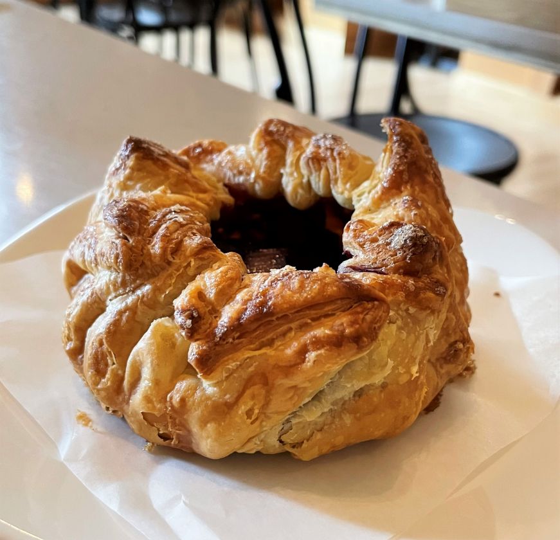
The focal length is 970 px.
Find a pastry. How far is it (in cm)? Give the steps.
Pixel: (246, 298)
Opposite edges: (66, 311), (465, 276)
Size in pixels = √((465 - 66)² + (311 - 276)²) = 401 px
Real size ≈ 11.0 cm
Distance = focal length × real size / size in pixels = 970 × 11.0 / 401 = 26.6 cm
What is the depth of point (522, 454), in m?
0.267
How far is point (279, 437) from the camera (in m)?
0.262
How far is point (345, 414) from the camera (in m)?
0.263
